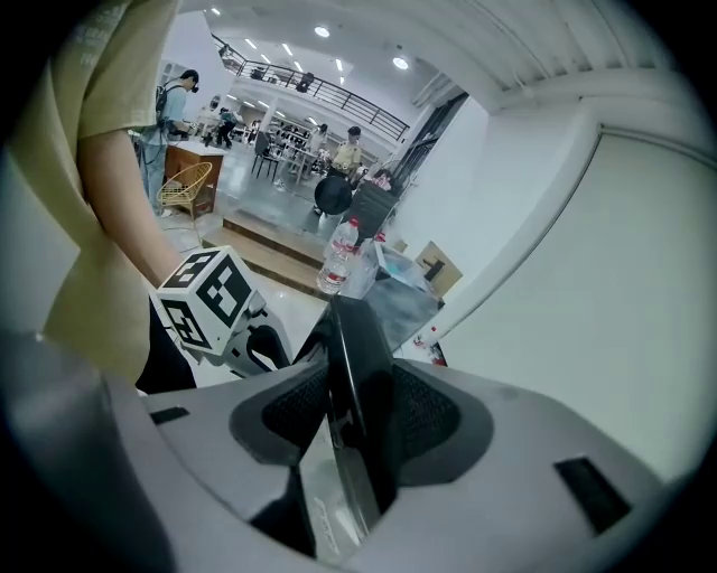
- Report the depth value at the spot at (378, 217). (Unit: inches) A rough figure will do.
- 85 inches or so.
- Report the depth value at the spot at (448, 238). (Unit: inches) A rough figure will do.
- 52 inches or so.
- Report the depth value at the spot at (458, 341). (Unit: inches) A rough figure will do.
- 43 inches or so.
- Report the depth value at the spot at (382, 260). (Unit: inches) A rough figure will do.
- 40 inches or so.
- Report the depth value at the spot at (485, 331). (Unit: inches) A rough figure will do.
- 36 inches or so.
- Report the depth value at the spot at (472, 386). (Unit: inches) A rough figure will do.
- 3 inches or so.
